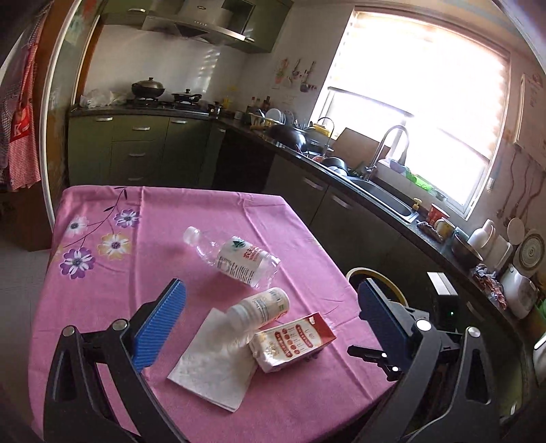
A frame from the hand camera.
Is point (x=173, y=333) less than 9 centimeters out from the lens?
no

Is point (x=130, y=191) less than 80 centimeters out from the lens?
yes

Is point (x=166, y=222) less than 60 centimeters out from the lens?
yes

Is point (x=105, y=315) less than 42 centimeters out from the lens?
yes

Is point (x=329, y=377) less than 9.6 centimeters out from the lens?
no

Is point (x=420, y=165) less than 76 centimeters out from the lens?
no

